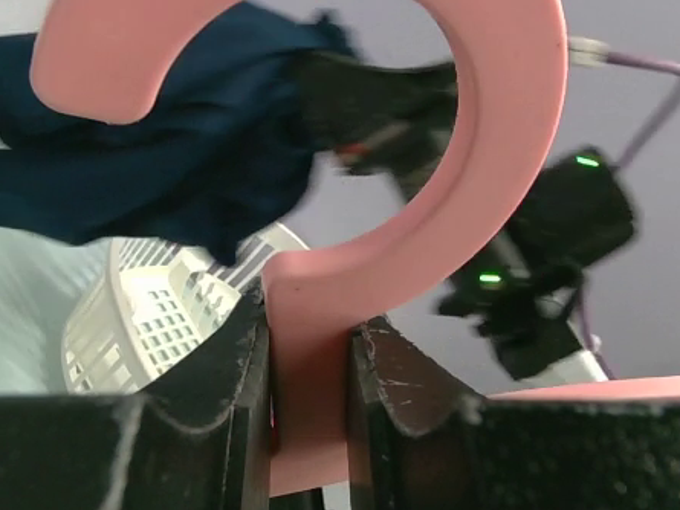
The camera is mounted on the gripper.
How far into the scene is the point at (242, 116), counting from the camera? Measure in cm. About 37.3 cm.
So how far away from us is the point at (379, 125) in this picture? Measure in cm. Roughly 36.6 cm from the viewpoint.
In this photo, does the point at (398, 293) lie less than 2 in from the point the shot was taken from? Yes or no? no
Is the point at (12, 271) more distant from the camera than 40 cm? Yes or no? yes
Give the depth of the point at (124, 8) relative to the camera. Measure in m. Its depth is about 0.076 m.
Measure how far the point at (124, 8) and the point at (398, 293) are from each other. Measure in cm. Best guess: 6.4 cm.
